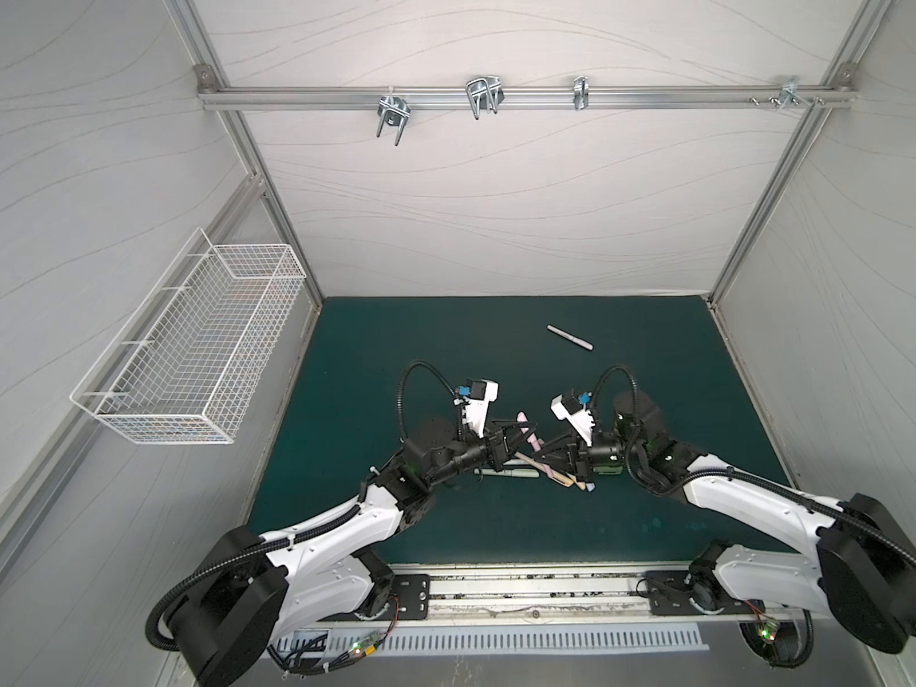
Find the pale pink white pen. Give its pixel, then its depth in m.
(571, 336), 1.150 m
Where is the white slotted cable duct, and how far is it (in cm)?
(567, 638), 71.9 cm
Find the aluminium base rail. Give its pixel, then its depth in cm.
(476, 597), 76.3 cm
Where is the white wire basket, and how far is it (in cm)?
(194, 348), 71.3 cm
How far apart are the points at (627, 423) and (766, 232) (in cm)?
75.0
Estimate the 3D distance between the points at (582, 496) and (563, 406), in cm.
29.2
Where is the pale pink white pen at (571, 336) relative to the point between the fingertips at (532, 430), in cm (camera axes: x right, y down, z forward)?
13.6, -16.6, 40.8
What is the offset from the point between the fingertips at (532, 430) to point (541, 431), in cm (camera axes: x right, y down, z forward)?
1.6, 0.1, -0.6
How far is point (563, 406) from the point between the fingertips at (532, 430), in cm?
8.3
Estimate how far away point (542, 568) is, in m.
0.787
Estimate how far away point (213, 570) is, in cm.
41.2
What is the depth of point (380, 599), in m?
0.665
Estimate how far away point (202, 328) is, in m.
0.739
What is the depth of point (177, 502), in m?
0.714
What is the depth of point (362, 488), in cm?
57.7
